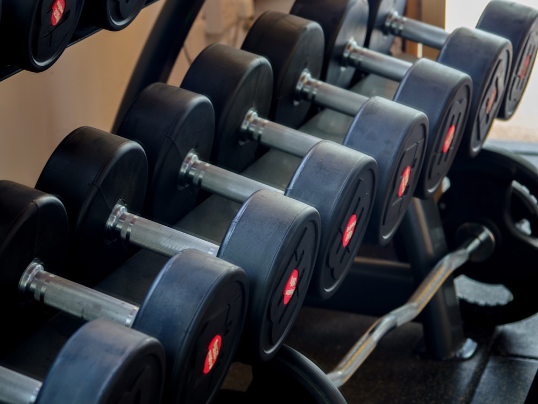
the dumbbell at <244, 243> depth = 116.7 cm
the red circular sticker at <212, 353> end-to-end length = 4.0 cm
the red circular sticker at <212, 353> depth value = 113.5 cm
